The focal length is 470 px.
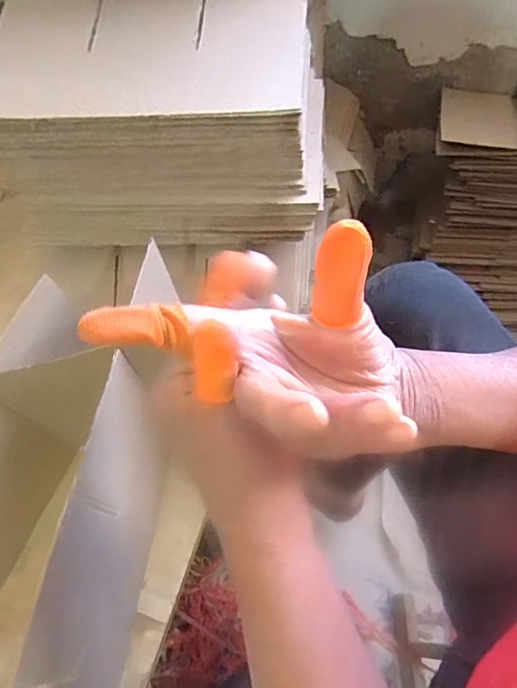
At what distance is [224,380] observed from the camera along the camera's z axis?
221 mm

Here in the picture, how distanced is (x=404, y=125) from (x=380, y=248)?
280 millimetres

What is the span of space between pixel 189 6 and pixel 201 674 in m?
0.832

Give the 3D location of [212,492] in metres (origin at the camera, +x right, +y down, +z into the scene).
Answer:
(-0.024, 0.081, 0.251)

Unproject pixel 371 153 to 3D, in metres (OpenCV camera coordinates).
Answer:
(0.227, -0.376, 0.960)

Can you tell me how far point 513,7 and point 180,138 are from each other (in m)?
0.587

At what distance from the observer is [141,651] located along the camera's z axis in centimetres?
45.1

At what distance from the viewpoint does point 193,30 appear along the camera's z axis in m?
0.553

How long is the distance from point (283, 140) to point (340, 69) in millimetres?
494

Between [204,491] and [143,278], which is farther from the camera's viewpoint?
[143,278]

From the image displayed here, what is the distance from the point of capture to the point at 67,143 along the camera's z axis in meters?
0.525

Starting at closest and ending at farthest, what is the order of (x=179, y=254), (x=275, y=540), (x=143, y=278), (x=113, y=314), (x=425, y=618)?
(x=113, y=314)
(x=275, y=540)
(x=143, y=278)
(x=179, y=254)
(x=425, y=618)

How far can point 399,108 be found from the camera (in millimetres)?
927

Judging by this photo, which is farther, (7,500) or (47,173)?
(47,173)

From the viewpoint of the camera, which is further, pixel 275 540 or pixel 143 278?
pixel 143 278

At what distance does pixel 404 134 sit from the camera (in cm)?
97.1

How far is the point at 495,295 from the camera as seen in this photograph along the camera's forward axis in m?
0.896

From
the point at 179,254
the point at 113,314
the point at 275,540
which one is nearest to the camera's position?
the point at 113,314

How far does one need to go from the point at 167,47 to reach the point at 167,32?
0.024 m

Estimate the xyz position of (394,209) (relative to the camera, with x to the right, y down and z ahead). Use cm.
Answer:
(31.9, -30.9, 111.1)

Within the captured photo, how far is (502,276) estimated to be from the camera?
2.860 ft

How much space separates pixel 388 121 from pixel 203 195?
58.6 centimetres

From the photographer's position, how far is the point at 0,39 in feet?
1.736
